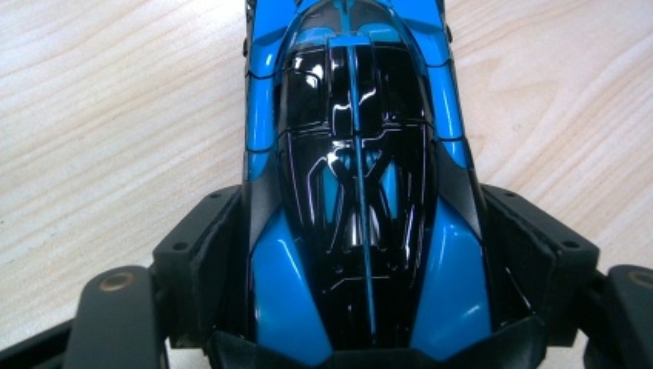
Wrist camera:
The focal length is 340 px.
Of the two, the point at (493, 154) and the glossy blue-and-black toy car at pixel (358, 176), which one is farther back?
the point at (493, 154)

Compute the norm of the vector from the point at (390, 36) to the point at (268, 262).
6.3 cm

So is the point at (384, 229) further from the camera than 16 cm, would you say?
nope

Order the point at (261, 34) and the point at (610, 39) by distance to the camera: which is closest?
the point at (261, 34)

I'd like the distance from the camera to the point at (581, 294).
6.5 cm

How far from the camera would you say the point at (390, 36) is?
8.4 cm

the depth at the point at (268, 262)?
7.3 cm

